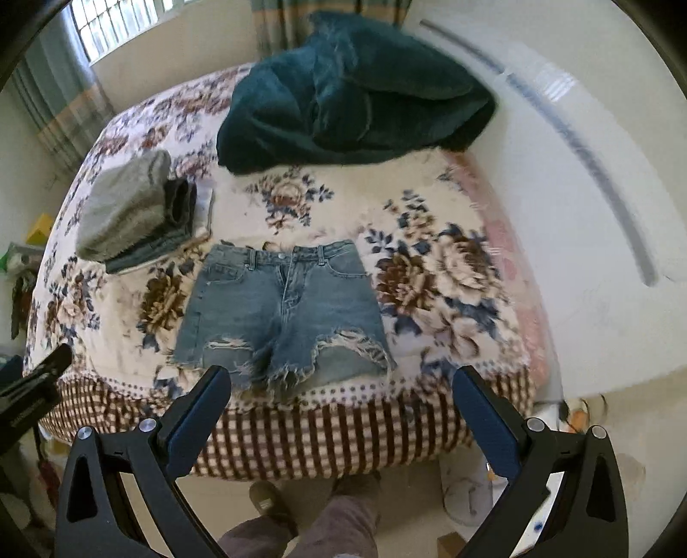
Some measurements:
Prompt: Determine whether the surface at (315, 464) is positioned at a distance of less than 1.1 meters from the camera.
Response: yes

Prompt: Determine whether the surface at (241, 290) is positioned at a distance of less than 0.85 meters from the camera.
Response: yes

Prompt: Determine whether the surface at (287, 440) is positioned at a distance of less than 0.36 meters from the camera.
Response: no

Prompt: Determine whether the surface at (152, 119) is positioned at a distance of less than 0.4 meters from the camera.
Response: no

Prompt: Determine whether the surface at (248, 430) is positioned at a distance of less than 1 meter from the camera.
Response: yes

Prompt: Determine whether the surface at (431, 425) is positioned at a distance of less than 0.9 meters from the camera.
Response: yes

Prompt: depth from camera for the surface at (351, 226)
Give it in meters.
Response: 0.674 meters

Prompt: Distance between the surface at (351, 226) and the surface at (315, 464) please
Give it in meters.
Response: 0.580 meters

